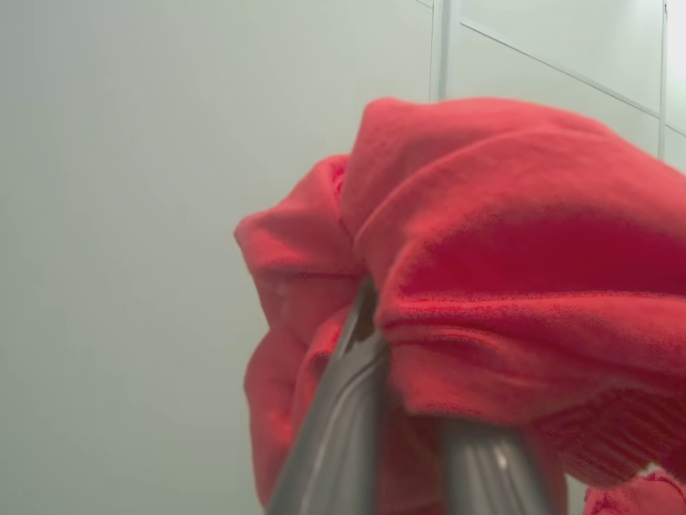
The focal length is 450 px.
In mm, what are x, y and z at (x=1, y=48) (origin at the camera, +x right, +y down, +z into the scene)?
(-362, -223, 499)

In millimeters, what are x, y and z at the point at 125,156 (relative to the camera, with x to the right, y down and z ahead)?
(-265, -125, 582)

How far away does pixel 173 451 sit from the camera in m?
0.677

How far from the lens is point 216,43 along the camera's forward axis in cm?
60.4

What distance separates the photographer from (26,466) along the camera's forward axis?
1.929 ft

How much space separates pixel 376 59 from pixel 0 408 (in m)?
0.695

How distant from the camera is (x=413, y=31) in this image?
78.0 centimetres

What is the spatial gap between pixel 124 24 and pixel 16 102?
0.147 m

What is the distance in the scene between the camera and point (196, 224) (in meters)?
0.646

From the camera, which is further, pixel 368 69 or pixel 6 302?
pixel 368 69

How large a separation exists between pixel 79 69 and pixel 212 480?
0.579 m

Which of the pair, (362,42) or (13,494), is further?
(362,42)

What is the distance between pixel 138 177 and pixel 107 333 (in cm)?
19.8

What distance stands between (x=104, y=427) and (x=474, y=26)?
87.5cm

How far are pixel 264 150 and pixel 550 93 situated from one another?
0.667 m

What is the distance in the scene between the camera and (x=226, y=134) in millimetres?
639

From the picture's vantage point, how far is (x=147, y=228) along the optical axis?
24.18 inches

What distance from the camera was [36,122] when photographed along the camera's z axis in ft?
1.735

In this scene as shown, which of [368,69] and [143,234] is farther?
[368,69]

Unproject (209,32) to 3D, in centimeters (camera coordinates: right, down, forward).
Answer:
(-17.6, -29.7, 59.7)

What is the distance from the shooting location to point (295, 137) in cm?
69.4
